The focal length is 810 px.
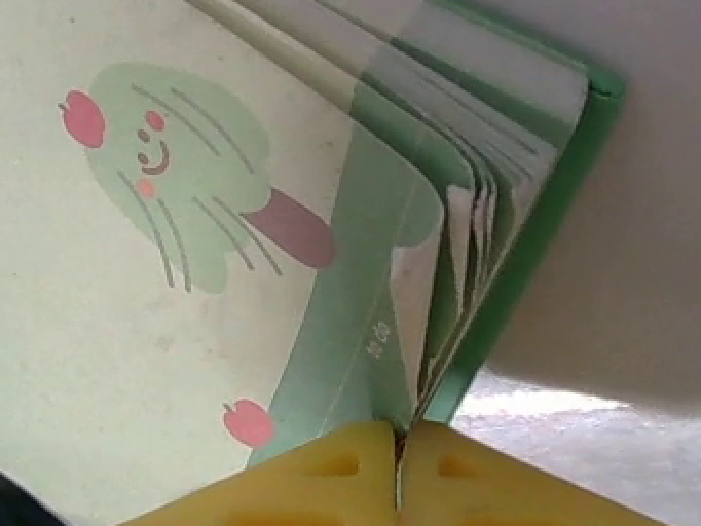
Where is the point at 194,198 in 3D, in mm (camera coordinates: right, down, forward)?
(-17, -7, 88)

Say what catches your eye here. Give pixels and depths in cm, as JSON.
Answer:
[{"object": "pale green notebook", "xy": [46, 155], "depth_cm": 9.4}]

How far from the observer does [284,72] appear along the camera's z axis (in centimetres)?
7.5

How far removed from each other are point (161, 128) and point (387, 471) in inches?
1.64

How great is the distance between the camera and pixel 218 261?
0.091 metres

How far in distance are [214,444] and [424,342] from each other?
38mm

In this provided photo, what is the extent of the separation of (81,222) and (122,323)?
0.047 feet

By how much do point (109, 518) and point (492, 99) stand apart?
9.1 cm

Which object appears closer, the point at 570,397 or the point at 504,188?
the point at 504,188

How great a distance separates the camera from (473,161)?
0.072m

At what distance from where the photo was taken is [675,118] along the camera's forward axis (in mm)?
74

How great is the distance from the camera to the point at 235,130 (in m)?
0.081

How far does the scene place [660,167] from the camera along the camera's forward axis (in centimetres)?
7.7

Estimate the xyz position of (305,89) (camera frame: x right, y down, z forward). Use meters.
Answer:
(-0.004, -0.016, 0.075)

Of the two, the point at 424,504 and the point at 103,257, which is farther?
the point at 103,257

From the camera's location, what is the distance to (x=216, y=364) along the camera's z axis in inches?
3.93

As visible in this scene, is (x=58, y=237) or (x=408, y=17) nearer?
(x=408, y=17)

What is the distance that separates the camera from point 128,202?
0.302ft
